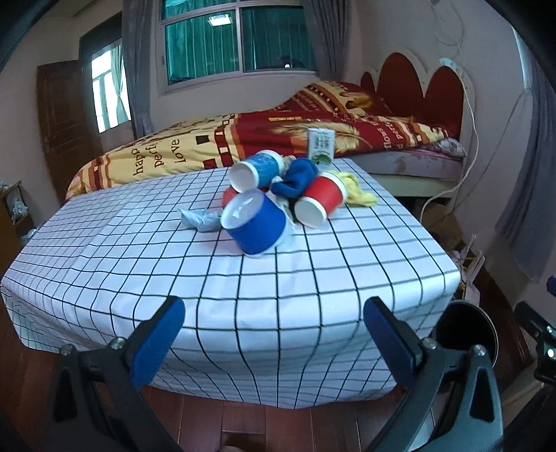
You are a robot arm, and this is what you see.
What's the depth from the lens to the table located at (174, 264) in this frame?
The camera is separated from the table located at (174, 264) by 28.9 cm.
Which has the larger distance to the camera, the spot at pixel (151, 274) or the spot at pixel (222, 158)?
Of the two, the spot at pixel (151, 274) and the spot at pixel (222, 158), the farther is the spot at pixel (222, 158).
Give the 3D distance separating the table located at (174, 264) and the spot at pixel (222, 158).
The table located at (174, 264) and the spot at pixel (222, 158) sit about 47.4 cm from each other.
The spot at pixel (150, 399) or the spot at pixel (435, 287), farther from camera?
Comparing how far the spot at pixel (150, 399) and the spot at pixel (435, 287) are from the camera, the farther is the spot at pixel (150, 399).
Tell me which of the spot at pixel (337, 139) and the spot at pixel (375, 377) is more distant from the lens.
Of the spot at pixel (337, 139) and the spot at pixel (375, 377), the camera is farther from the spot at pixel (337, 139).
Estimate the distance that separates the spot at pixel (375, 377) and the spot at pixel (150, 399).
The spot at pixel (375, 377) and the spot at pixel (150, 399) are 63.6 cm apart.
